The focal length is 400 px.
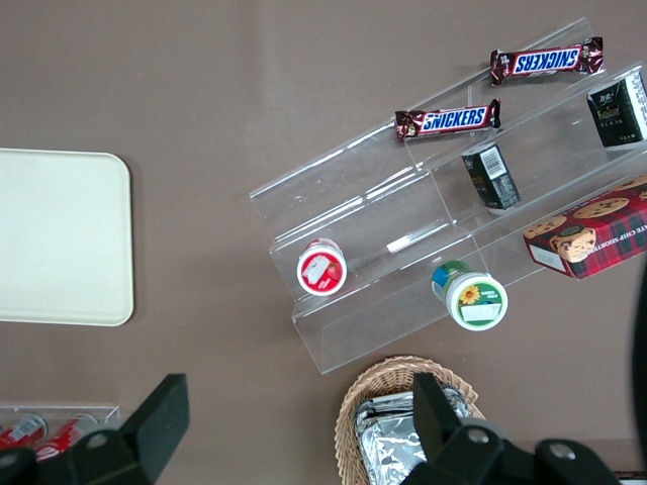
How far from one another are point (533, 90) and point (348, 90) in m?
0.247

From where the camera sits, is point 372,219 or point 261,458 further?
point 261,458

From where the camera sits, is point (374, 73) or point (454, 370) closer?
point (374, 73)

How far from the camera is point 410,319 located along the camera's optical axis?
1.759ft

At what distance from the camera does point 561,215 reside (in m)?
0.433

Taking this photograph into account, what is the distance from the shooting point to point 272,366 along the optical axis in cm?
61.6

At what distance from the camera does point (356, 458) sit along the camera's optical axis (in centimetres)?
60.4

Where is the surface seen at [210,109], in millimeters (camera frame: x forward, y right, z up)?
(555, -164, 179)

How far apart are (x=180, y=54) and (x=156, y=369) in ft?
1.517

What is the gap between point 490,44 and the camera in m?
0.535

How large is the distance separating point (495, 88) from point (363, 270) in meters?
0.305

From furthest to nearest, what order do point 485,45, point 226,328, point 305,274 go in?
point 226,328 > point 485,45 > point 305,274

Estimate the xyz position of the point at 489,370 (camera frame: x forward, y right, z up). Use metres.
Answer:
(0.613, 0.243, -0.199)

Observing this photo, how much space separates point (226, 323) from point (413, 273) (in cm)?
28.9

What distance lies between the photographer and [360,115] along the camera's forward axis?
21.67 inches

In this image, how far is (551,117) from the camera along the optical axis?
0.543m

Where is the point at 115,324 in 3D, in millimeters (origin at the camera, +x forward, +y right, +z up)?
(607, -322, -129)

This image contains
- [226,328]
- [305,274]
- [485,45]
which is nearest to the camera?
[305,274]

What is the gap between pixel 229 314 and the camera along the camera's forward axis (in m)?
0.604

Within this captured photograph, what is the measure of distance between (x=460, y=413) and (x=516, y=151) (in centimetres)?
36.2

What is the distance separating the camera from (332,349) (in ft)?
1.725

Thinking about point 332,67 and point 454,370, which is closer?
point 332,67

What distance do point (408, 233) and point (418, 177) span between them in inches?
3.19
